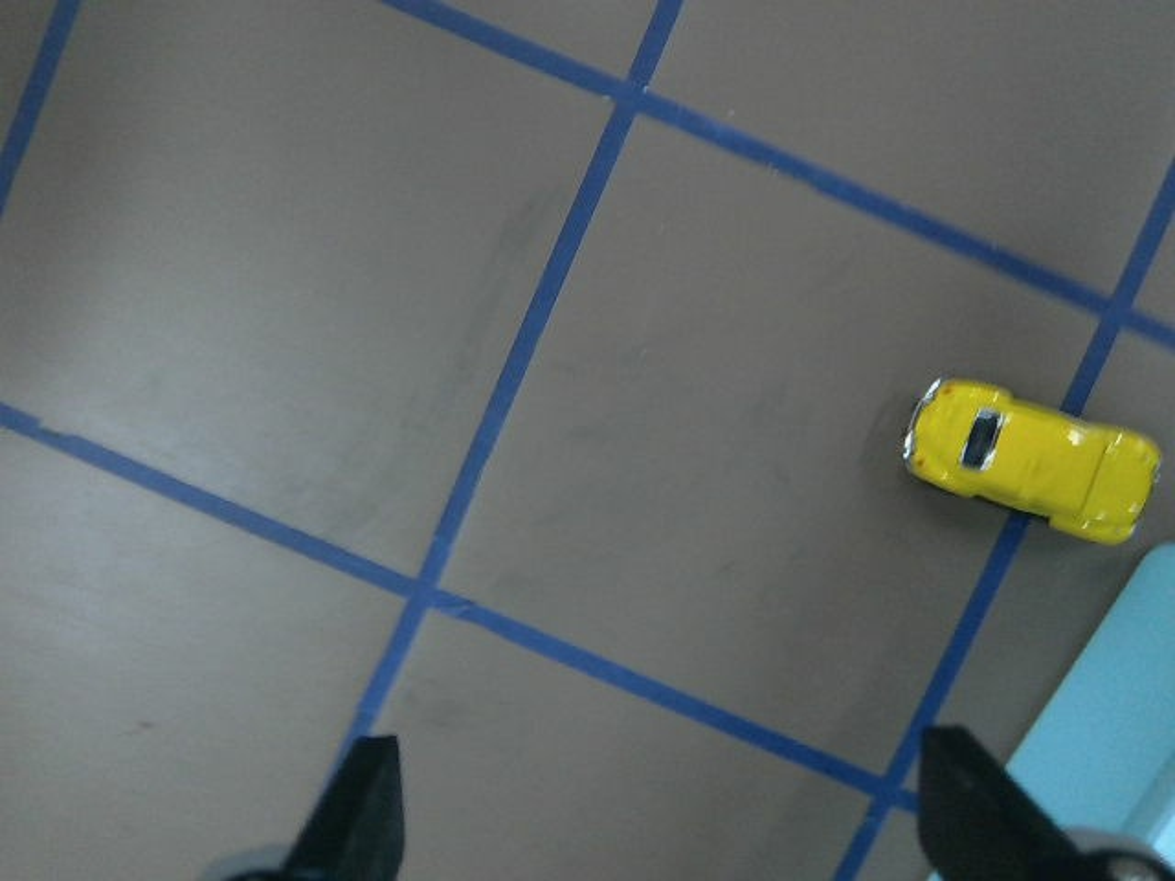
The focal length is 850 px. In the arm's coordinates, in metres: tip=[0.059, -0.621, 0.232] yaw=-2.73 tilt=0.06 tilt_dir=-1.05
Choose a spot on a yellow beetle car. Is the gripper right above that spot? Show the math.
Yellow beetle car: at (977, 441)
Going straight down, the gripper lands at: (624, 553)
Offset right in the image ~ 0.147 m
Offset up in the image ~ 0.050 m
Image right, in the arm's axes = (cos(yaw), sin(yaw)) = (cos(-2.73), sin(-2.73)) = (-0.916, -0.400)
Image up, in the arm's axes = (-sin(yaw), cos(yaw)) = (0.400, -0.916)
Move = offset right * image right + offset up * image up = 0.147 * (-0.916, -0.400) + 0.050 * (0.400, -0.916) = (-0.115, -0.105) m
Target = tip + move = (0.059, -0.621) + (-0.115, -0.105) = (-0.056, -0.726) m
Length of the move = sqrt((-0.115)**2 + (-0.105)**2) = 0.156 m
Lined up (within 0.02 m)? 0.156 >= 0.02, so no
